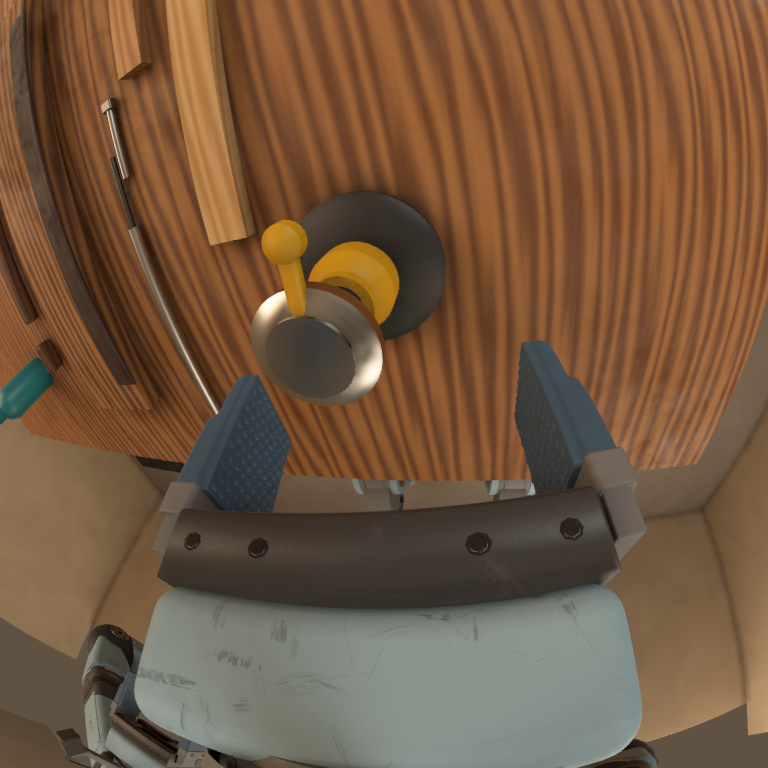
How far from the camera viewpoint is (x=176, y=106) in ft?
0.558

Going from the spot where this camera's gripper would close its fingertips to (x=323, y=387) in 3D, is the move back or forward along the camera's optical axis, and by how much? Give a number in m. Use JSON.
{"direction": "forward", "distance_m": 0.019}

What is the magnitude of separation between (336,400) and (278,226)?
0.262 feet

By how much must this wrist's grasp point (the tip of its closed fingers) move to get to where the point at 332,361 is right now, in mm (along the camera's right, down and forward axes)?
(-24, -14, 10)

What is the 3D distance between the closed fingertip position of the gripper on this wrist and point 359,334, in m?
0.027

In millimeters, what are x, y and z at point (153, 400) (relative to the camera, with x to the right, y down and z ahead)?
(-271, 19, 352)

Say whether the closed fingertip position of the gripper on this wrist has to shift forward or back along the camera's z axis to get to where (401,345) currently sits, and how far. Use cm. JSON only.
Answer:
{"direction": "forward", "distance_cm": 14.1}

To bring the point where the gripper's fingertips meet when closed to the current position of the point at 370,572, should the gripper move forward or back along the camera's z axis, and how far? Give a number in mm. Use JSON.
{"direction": "back", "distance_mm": 75}

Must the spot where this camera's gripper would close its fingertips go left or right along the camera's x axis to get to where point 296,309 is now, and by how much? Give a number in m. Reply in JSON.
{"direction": "left", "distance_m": 0.037}

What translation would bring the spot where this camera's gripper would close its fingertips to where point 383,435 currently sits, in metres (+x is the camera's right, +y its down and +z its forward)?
(-0.003, 0.045, 0.207)

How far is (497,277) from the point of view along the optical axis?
0.736ft

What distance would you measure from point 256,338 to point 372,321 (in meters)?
0.051

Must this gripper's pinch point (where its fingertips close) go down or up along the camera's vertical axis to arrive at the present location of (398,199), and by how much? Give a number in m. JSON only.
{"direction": "up", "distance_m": 0.117}

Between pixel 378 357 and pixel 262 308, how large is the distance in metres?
0.052

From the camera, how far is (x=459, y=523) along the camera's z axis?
0.061 metres

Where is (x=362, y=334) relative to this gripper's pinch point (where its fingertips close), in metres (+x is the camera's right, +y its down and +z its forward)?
(-0.011, -0.024, 0.004)

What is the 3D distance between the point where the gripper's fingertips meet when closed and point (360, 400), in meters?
0.185

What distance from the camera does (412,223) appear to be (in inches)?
7.71

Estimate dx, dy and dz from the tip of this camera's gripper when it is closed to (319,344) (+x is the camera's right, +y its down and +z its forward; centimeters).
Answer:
(-2.8, -2.1, 0.6)

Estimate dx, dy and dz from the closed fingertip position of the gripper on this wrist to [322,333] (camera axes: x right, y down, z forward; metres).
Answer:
(-0.027, -0.025, 0.002)
